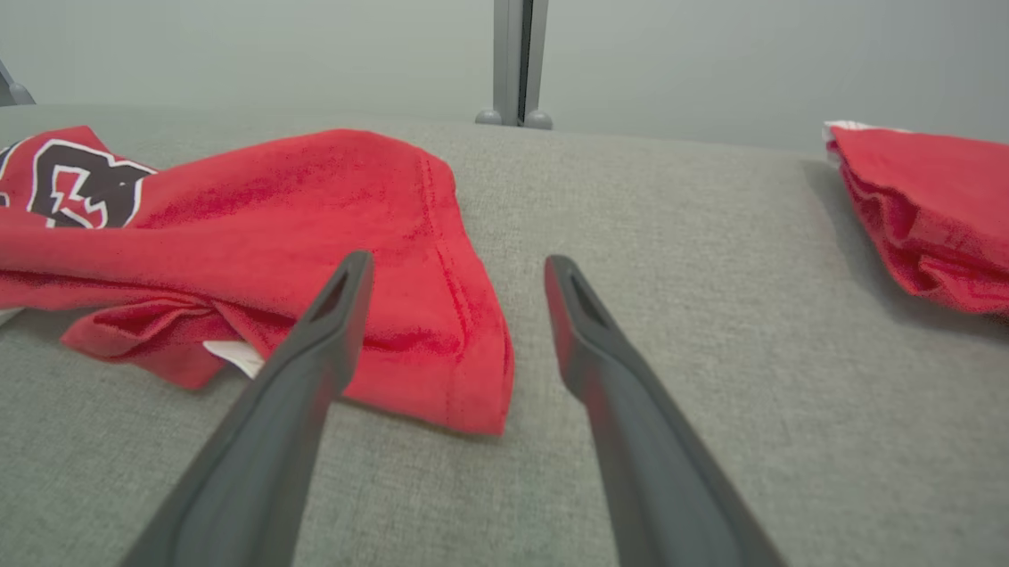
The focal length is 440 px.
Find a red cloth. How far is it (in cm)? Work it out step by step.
Location: (237, 226)
Endpoints: (188, 387), (225, 153)
Apparent size = √((225 − 188)² + (387 − 153)²) = 237 px
Physical size ≈ 9.7 cm
Depth = focal length × physical size ÷ apparent size = 440 × 9.7 ÷ 237 = 18.0 cm
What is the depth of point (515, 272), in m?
0.200
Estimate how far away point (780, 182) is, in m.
0.264
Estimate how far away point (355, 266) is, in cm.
9.9
